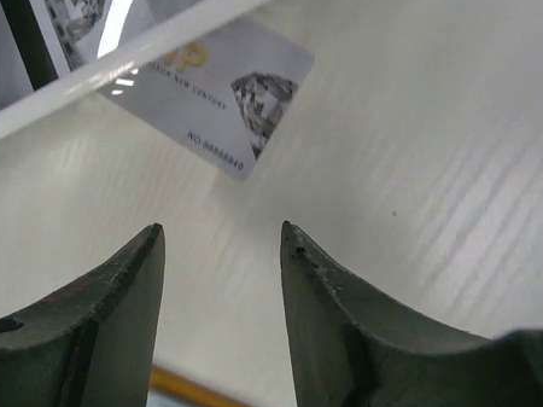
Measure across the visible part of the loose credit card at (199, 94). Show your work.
Real size ≈ 5.3 cm
Edges: (172, 138), (248, 18)
Apparent size = √((248 − 172)² + (138 − 18)²) = 142 px
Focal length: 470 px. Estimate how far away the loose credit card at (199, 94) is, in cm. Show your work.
Distance from the camera = focal length × real size ÷ apparent size = 470 × 5.3 ÷ 142 = 17.5 cm
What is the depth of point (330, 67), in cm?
16.3
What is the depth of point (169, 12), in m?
0.171
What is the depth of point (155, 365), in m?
0.206
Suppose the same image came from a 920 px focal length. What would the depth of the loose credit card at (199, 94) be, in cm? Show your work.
Distance from the camera = focal length × real size ÷ apparent size = 920 × 5.3 ÷ 142 = 34.3 cm
